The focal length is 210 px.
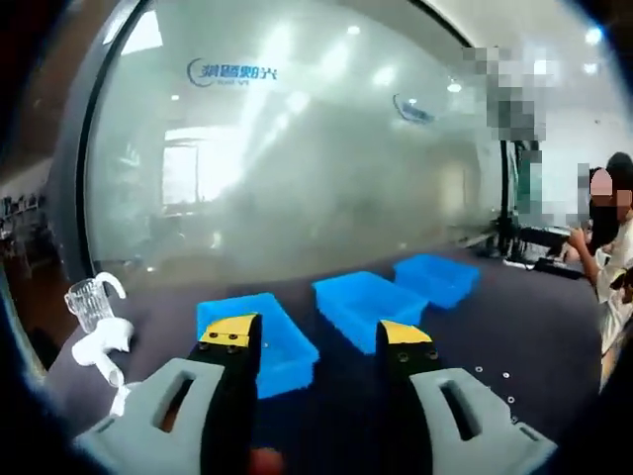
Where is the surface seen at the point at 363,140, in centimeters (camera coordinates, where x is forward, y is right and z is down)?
(57.3, 12.0, -26.2)

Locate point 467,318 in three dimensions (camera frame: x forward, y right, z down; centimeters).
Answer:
(28.3, 25.6, 15.7)

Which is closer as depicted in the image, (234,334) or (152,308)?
(234,334)

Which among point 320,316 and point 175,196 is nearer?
point 320,316

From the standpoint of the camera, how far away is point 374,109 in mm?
573

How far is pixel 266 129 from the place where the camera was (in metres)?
0.449

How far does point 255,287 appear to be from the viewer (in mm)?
462

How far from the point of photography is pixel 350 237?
1.996 ft

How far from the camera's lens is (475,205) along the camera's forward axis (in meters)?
0.990

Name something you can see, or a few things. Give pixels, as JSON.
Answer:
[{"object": "person", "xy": [608, 257]}, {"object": "glass mug", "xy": [89, 302]}, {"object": "frosted glass wall", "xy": [297, 178]}]

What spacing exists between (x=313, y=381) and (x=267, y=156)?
0.453 meters

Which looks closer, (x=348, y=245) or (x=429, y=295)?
(x=429, y=295)

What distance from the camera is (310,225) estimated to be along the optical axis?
0.545 m

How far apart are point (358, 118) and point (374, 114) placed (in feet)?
0.226

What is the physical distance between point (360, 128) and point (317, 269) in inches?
16.80

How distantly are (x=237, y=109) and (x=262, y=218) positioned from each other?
273 mm

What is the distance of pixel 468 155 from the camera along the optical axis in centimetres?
88.7

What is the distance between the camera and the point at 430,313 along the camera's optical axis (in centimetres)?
32.3
